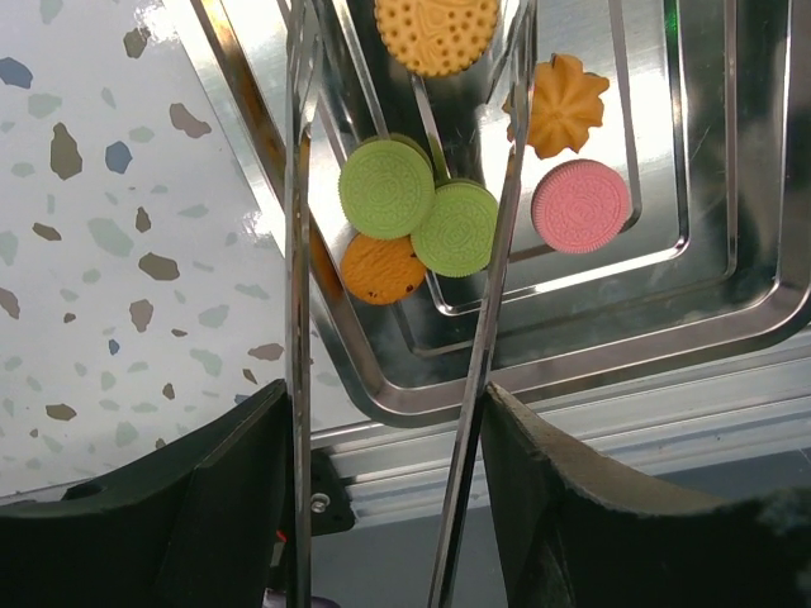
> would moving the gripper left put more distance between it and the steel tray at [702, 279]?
yes
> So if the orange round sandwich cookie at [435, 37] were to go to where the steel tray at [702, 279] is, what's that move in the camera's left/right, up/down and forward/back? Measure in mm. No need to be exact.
142 millimetres right, then 92 millimetres down, then 61 millimetres forward
